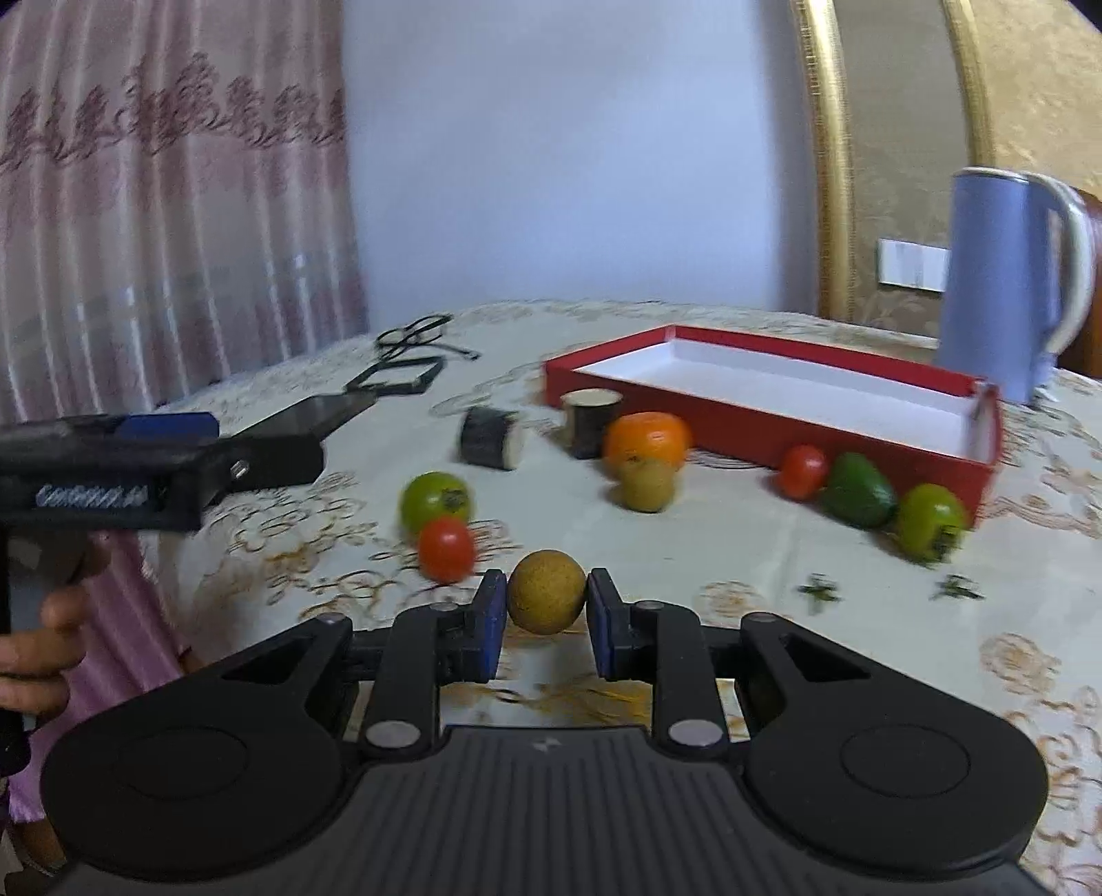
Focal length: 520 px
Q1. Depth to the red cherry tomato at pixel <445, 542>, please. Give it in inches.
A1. 7.9

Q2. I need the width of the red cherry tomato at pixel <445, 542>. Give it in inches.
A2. 0.9

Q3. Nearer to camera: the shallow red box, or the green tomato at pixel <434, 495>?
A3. green tomato

